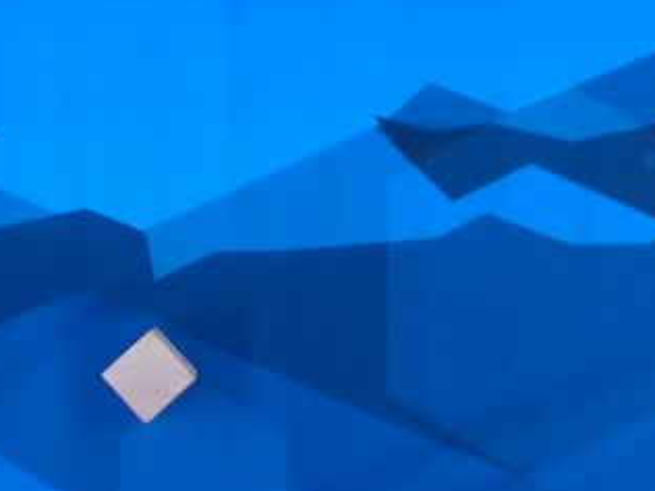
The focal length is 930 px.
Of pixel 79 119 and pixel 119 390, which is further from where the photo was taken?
pixel 79 119

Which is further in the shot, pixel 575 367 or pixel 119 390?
pixel 575 367

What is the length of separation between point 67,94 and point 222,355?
0.144 meters

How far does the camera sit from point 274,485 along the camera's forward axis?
1.453ft

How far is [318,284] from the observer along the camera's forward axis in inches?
17.61

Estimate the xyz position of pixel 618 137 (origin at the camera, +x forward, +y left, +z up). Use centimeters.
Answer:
(46.3, -13.8, 5.1)

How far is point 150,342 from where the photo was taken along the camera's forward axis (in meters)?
0.415

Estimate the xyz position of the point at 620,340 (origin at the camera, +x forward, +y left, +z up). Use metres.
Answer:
(0.460, -0.140, -0.046)

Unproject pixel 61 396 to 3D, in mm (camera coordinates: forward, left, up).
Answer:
(434, 126, -72)

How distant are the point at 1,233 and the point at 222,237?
0.105 m

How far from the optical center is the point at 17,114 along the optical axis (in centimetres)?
43.6

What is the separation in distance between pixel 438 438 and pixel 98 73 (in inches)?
9.35

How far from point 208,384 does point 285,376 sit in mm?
37

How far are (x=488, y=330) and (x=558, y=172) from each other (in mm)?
82

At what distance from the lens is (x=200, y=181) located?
1.455 feet

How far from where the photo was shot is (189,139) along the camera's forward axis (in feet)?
1.456

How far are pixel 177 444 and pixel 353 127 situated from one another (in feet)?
0.568

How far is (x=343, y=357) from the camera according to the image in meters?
0.447

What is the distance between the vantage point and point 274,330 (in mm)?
445

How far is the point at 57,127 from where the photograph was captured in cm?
43.8
